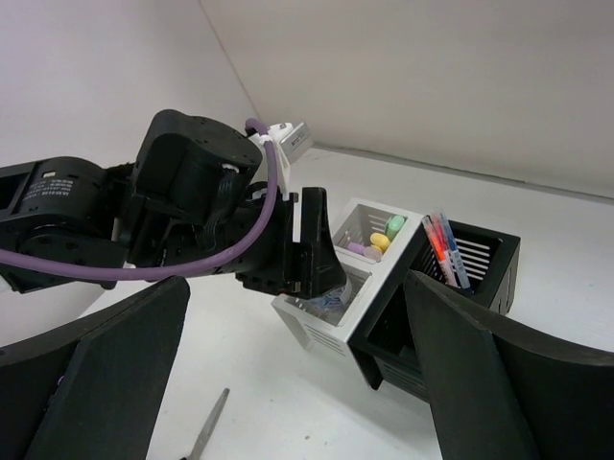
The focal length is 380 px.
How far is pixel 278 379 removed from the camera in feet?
1.702

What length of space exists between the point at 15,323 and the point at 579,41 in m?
0.976

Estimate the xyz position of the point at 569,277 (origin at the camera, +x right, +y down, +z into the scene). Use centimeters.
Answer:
(33.6, 5.8, 48.4)

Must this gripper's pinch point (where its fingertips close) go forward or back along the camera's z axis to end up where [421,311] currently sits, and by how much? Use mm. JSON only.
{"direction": "back", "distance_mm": 21}

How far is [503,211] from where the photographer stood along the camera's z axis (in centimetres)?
58.6

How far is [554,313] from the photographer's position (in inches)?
18.11

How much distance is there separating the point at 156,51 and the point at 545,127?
2.346 feet

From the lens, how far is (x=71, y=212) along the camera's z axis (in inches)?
8.51

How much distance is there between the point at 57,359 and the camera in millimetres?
74

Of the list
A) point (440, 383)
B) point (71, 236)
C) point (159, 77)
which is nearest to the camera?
point (440, 383)

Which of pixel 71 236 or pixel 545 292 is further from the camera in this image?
pixel 545 292

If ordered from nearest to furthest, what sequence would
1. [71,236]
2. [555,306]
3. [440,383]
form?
[440,383], [71,236], [555,306]

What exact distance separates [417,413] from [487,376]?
40.7 centimetres

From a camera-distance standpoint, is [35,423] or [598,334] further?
[598,334]

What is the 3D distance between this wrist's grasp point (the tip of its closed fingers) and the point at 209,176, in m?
0.115

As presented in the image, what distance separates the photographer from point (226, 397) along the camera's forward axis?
52.3 centimetres

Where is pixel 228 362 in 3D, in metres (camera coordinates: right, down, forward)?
(-0.119, 0.193, 0.560)

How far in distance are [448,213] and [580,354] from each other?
579 mm

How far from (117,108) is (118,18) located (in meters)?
0.161

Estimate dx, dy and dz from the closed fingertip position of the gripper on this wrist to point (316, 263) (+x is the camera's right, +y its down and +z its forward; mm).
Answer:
(11, 7, 180)

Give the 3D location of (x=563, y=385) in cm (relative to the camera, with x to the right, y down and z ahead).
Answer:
(3.8, 2.3, 5.6)

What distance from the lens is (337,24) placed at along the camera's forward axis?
2.052ft

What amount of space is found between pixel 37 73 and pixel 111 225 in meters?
0.566

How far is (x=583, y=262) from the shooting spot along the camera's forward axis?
49.1 centimetres

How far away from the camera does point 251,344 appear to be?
569 mm

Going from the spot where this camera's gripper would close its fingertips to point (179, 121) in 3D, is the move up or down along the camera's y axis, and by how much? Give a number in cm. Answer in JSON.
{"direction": "up", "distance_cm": 8.7}
